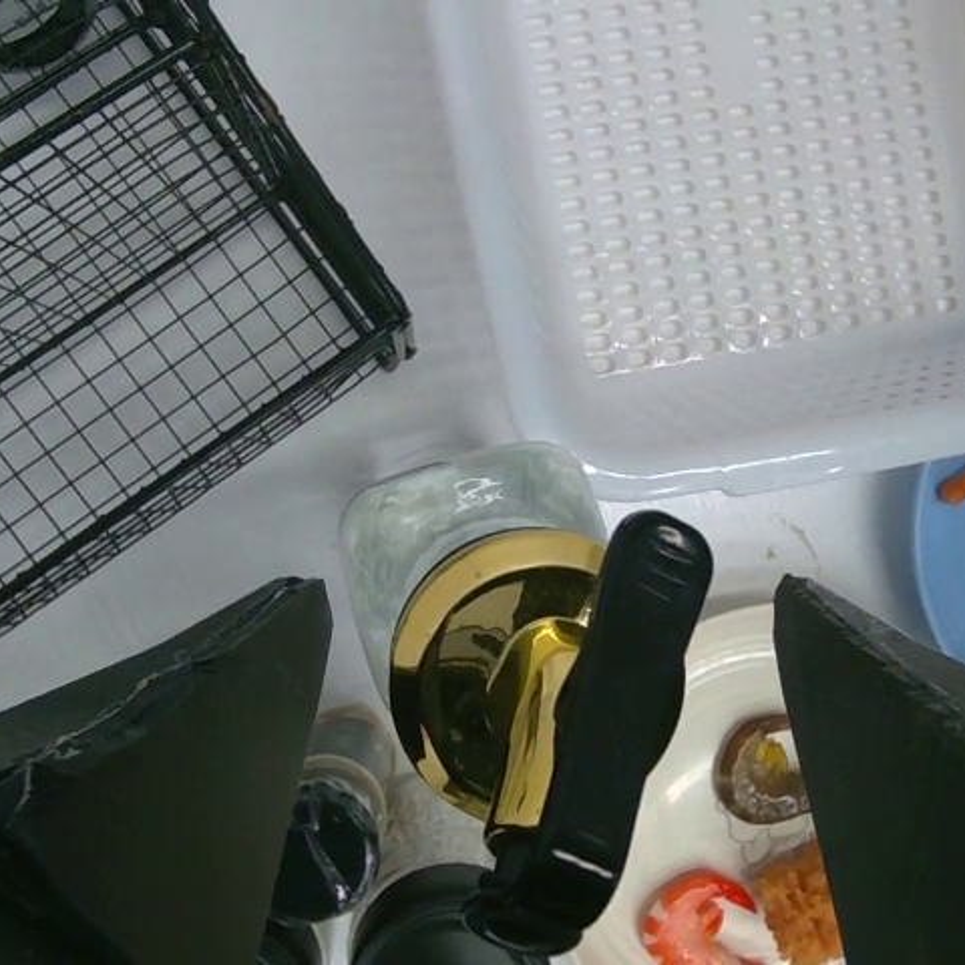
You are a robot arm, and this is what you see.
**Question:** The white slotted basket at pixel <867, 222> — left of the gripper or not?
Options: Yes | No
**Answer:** No

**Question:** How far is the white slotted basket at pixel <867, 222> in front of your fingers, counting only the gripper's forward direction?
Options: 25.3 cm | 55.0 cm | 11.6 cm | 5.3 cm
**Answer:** 25.3 cm

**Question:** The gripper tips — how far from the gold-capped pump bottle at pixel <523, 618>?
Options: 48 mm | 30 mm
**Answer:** 48 mm

